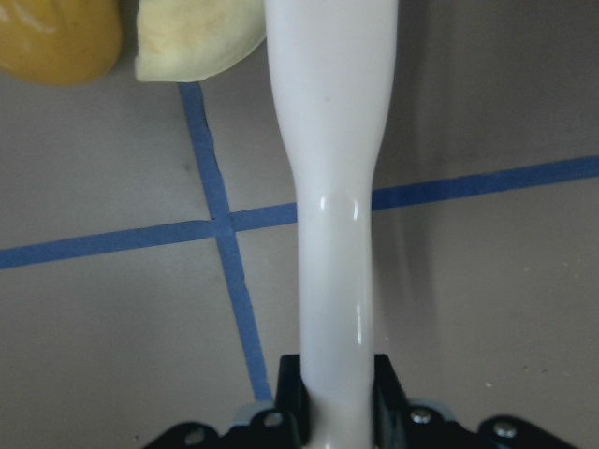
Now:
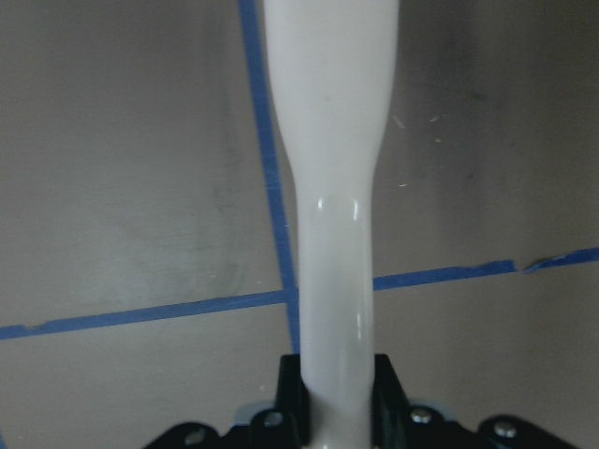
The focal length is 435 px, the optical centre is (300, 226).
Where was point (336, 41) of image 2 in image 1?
moved
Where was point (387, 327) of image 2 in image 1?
out of view
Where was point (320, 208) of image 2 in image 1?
moved
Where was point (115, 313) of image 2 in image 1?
[473, 177]
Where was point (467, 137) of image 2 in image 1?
out of view
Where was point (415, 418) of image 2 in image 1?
on the gripper
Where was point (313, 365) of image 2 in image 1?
moved
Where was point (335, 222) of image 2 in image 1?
moved
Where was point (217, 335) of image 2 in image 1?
out of view
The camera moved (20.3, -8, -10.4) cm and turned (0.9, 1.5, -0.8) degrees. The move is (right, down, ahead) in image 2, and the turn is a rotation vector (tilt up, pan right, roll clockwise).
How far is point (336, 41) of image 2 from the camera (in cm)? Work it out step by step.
Match in image 1: it moved, so can't triangulate
Estimated depth: about 11.8 cm
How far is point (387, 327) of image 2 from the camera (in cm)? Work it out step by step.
Match in image 1: out of view, so can't triangulate
Estimated depth: about 30.9 cm
